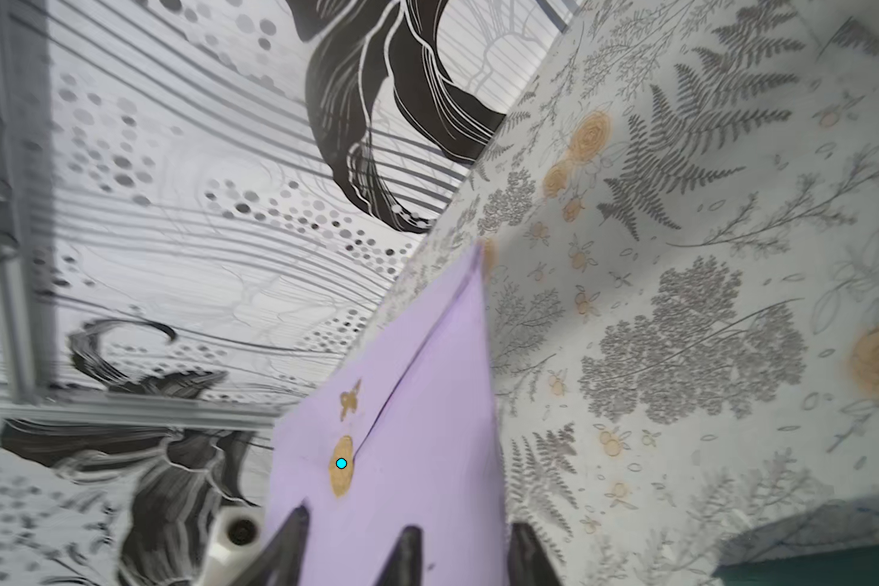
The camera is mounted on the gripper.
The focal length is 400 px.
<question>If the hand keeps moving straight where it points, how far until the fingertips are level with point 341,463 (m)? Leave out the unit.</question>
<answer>0.082</answer>
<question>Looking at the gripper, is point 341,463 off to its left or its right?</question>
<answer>left</answer>
